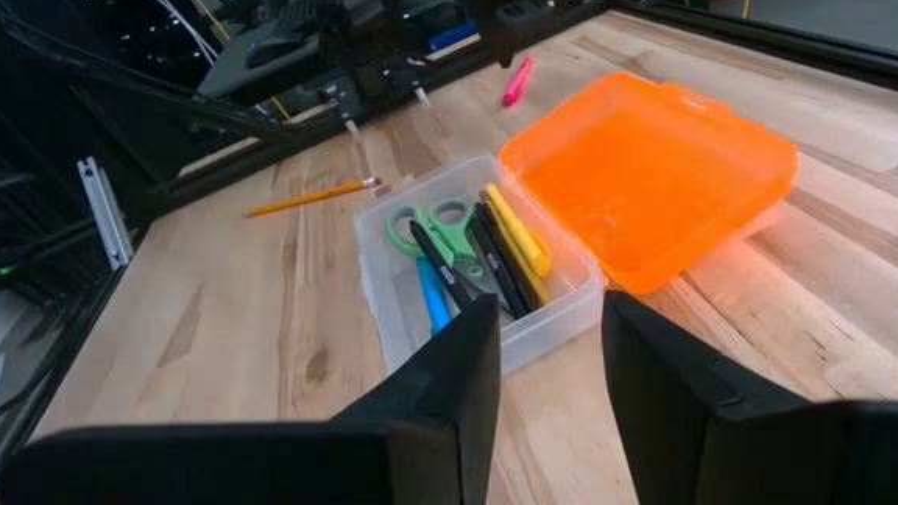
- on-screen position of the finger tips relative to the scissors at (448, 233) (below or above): Below
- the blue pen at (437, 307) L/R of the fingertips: Left
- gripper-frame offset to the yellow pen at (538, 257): Right: 1.5 cm / down: 8.6 cm / forward: 21.6 cm
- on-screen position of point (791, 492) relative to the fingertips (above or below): Below
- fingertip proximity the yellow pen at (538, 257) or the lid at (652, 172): The yellow pen
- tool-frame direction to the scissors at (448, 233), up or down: Down
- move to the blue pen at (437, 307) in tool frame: Left: 5.3 cm / down: 11.4 cm / forward: 19.7 cm
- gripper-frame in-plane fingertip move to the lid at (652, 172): Right: 10.5 cm / down: 4.3 cm
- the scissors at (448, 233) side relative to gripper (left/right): Left
